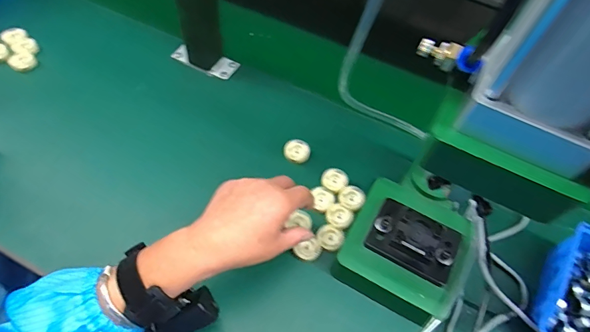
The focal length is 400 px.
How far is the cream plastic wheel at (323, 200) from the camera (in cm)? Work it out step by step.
Edges: (322, 186), (322, 212)
Physical size: about 3.2 cm
Apparent size = 212 - 186 = 26 px
Distance from the camera = focal length * physical size / apparent size = 400 * 3.2 / 26 = 49.2 cm
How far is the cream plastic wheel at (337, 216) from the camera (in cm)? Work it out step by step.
Edges: (327, 210), (351, 223)
Physical size: about 3.4 cm
Apparent size = sqrt((351 - 327)^2 + (223 - 210)^2) = 27 px
Distance from the camera = focal length * physical size / apparent size = 400 * 3.4 / 27 = 50.4 cm
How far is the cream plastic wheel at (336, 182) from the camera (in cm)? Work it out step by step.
Edges: (323, 171), (347, 185)
Physical size: about 3.5 cm
Apparent size = sqrt((347 - 323)^2 + (185 - 171)^2) = 28 px
Distance from the camera = focal length * physical size / apparent size = 400 * 3.5 / 28 = 50.0 cm
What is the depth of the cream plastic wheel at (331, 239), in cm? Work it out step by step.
Edges: (316, 231), (342, 244)
Physical size: about 3.4 cm
Apparent size = sqrt((342 - 316)^2 + (244 - 231)^2) = 29 px
Distance from the camera = focal length * physical size / apparent size = 400 * 3.4 / 29 = 46.9 cm
